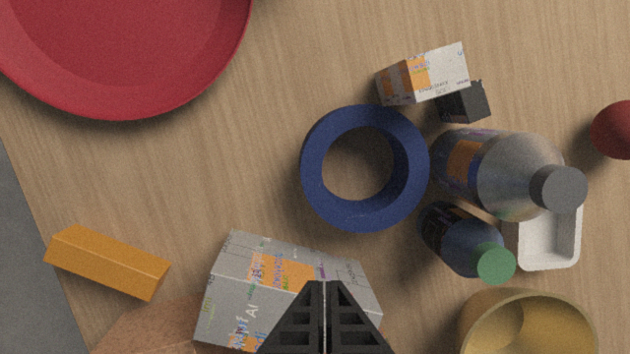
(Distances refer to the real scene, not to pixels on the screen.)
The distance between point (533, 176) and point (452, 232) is 86 mm.
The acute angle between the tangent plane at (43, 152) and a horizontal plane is 0 deg.
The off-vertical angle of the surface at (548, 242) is 90 deg.
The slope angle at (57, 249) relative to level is 0 deg.
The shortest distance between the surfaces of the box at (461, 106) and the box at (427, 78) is 8 mm.
